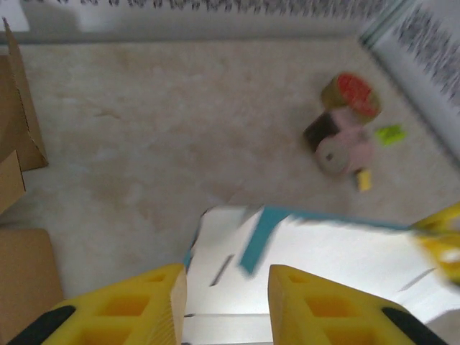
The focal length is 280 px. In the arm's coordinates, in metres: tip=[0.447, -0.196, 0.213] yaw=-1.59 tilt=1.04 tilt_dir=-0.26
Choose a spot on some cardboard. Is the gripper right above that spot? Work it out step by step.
Cardboard: pixel (19, 129)
Where the gripper would land: (144, 317)
Gap right in the picture ≈ -0.150 m
Gap up in the picture ≈ 0.165 m
Picture right, in the arm's axes = (cos(yaw), sin(yaw)) = (cos(-1.59), sin(-1.59)) = (-0.019, -1.000)
Picture up, in the arm's axes = (-sin(yaw), cos(yaw)) = (1.000, -0.019)
Move = gap right · picture right + gap up · picture up = -0.150 · (-0.019, -1.000) + 0.165 · (1.000, -0.019) = (0.168, 0.147) m
New position = tip + move = (0.447, -0.196) + (0.168, 0.147) = (0.615, -0.049) m
Length of the move = √(0.168² + 0.147²) = 0.223 m
Lined up (within 0.02 m)? 0.223 ≥ 0.02, so no
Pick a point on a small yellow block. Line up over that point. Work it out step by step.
Small yellow block: pixel (363, 175)
Where the gripper would land: (144, 317)
Gap right in the picture ≈ 0.294 m
Gap up in the picture ≈ 0.203 m
Picture right, in the arm's axes = (cos(yaw), sin(yaw)) = (cos(-1.59), sin(-1.59)) = (-0.019, -1.000)
Picture up, in the arm's axes = (-sin(yaw), cos(yaw)) = (1.000, -0.019)
Move = gap right · picture right + gap up · picture up = 0.294 · (-0.019, -1.000) + 0.203 · (1.000, -0.019) = (0.197, -0.298) m
New position = tip + move = (0.447, -0.196) + (0.197, -0.298) = (0.644, -0.494) m
Length of the move = √(0.197² + (-0.298)²) = 0.357 m
Lined up to begin with (within 0.02 m)? 0.357 ≥ 0.02, so no
